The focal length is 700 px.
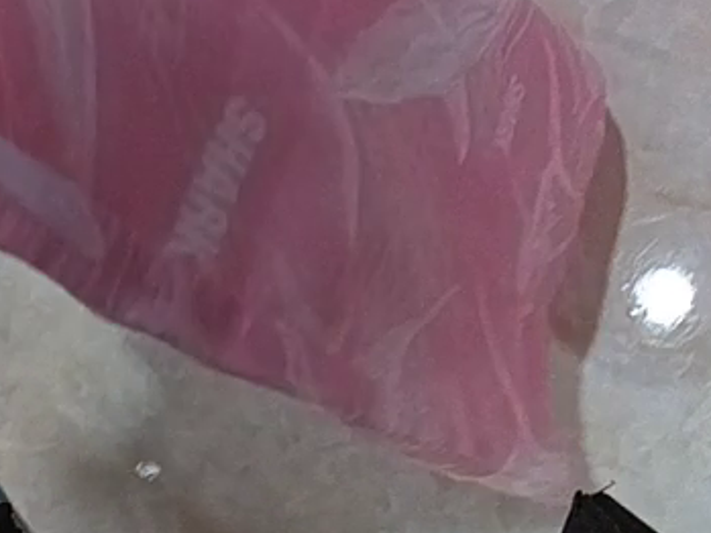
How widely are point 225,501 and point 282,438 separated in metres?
0.046

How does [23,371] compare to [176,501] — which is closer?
[176,501]

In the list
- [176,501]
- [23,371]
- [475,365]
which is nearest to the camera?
[475,365]

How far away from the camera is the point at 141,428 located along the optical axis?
366 millimetres

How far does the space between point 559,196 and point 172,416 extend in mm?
226

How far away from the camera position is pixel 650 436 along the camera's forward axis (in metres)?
0.251

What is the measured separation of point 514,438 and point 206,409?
0.161 meters

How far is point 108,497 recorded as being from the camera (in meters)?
0.365

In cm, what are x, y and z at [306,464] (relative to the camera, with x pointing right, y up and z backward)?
(-2.2, -9.3, -31.6)

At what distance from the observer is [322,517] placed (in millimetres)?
305

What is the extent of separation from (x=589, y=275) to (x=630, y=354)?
37mm

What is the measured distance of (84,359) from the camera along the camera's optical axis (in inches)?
15.75

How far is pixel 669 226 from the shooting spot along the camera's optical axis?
10.46 inches

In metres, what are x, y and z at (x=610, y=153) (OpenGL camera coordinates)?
(0.111, 0.046, -0.285)

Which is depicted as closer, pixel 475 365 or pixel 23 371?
pixel 475 365

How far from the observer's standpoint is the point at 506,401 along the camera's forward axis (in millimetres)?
269

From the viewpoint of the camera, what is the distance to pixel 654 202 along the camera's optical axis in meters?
0.271

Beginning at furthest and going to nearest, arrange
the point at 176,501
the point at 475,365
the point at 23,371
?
the point at 23,371
the point at 176,501
the point at 475,365

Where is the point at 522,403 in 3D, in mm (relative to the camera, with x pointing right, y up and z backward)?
(67, -56, -271)

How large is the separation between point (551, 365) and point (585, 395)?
0.019 m

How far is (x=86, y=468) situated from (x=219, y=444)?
0.329 feet

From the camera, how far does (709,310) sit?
0.824 ft

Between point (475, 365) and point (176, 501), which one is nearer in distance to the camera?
point (475, 365)
